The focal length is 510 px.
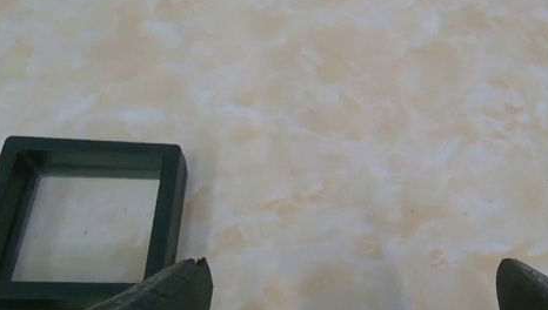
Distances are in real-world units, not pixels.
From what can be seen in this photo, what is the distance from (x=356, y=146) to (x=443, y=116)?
52 millimetres

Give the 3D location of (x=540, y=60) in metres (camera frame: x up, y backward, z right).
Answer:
(0.057, -0.283, 0.156)

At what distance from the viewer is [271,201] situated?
0.234m

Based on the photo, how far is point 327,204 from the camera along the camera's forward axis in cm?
23.2

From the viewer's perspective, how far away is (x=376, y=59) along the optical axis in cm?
28.3

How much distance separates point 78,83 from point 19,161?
6.0cm

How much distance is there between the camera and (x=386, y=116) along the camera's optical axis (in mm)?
260

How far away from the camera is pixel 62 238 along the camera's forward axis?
226 millimetres

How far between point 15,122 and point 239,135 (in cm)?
10.2

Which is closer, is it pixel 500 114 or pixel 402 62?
pixel 500 114

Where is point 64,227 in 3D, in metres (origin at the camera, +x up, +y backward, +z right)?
(-0.031, -0.229, -0.086)

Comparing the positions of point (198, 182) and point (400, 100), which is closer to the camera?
point (198, 182)

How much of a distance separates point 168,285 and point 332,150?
0.140 meters

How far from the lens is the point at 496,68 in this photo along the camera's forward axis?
0.917 feet

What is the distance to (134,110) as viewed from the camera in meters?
0.263

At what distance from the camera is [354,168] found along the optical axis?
0.243 meters

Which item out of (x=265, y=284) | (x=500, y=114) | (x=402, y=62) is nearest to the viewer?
(x=265, y=284)

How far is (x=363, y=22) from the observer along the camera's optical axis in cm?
29.9

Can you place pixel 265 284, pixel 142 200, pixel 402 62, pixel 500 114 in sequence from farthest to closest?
1. pixel 402 62
2. pixel 500 114
3. pixel 142 200
4. pixel 265 284

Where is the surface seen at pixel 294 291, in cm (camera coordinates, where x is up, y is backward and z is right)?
(-5.7, -21.0, 0.9)

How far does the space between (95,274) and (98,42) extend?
13.0cm
